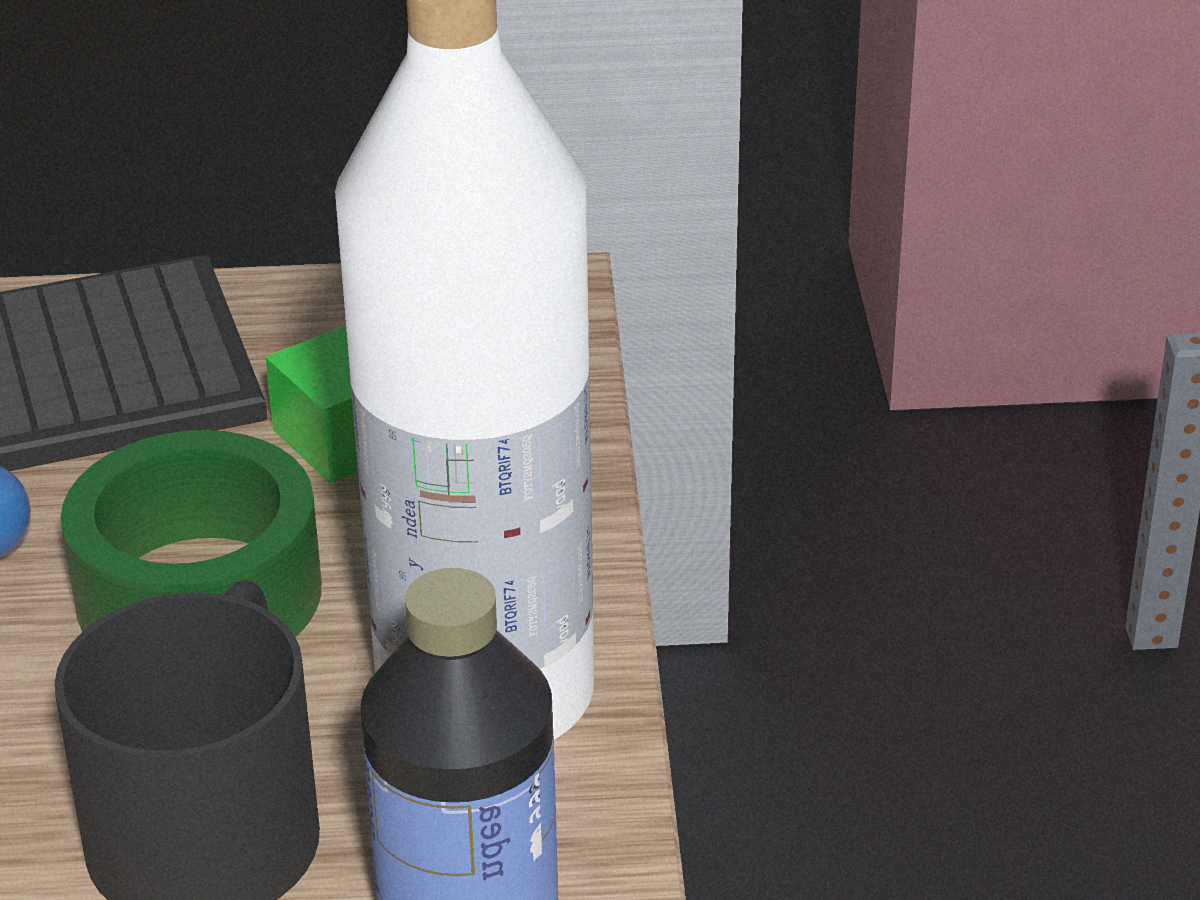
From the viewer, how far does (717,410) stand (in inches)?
89.65

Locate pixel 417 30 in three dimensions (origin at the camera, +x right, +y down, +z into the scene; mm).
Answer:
(-61, -140, 885)

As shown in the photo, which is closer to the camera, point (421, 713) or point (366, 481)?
point (421, 713)

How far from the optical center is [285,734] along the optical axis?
94.5cm

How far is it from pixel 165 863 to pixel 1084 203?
5.884 feet

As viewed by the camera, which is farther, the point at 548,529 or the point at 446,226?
the point at 548,529

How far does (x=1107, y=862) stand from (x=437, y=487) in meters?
1.383

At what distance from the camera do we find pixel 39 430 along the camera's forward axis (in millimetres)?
1191

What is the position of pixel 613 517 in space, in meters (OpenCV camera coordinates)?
(0.006, 0.029, 1.158)

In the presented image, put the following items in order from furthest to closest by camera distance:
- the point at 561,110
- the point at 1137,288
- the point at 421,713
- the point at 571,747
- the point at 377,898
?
the point at 1137,288, the point at 561,110, the point at 571,747, the point at 377,898, the point at 421,713

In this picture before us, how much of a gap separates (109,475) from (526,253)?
0.280 meters

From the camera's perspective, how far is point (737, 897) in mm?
2187

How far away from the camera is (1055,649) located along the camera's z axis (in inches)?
95.62

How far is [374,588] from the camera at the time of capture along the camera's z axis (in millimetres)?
1018

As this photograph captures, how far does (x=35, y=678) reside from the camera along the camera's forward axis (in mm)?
1078

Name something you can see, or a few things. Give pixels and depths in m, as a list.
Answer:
- mug (201, 796): 0.932 m

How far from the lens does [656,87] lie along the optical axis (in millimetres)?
2085

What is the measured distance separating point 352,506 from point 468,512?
21.1 cm
